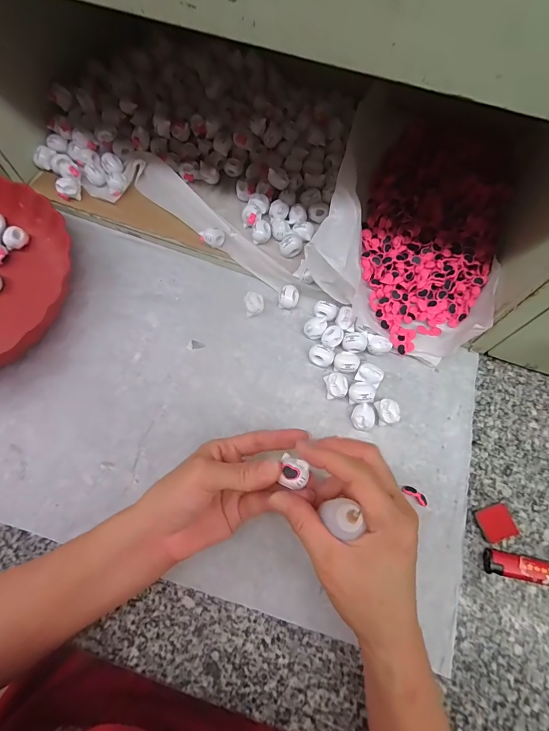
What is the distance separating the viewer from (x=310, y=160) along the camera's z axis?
442 mm

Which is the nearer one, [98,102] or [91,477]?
[91,477]

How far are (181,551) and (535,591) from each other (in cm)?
30.3

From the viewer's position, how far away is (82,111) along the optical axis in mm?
439

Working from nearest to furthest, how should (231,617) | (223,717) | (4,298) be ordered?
(231,617) < (223,717) < (4,298)

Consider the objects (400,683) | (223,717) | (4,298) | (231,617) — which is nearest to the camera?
(400,683)

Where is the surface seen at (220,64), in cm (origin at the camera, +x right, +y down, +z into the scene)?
(-6.9, -38.3, 45.3)

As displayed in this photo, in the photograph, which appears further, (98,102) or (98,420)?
(98,102)

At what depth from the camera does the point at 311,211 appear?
1.355ft

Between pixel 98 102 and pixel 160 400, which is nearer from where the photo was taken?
pixel 160 400

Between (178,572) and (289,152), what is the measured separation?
474 mm

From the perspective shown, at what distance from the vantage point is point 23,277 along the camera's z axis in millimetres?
417

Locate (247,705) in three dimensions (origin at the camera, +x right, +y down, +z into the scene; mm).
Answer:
(-21, 263, 276)

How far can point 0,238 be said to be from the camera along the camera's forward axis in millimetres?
412

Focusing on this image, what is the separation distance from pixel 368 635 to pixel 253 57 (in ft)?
2.039

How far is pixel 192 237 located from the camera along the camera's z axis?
40.9 cm

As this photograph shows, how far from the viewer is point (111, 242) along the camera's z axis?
16.89 inches

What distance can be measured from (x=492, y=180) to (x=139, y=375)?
45.0cm

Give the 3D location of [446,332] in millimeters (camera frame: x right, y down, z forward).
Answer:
(181, -34, 376)

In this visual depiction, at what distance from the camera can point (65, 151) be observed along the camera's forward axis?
1.452ft

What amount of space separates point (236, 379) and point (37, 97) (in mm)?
409

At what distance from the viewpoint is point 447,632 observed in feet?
0.970

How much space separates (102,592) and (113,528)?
44 mm
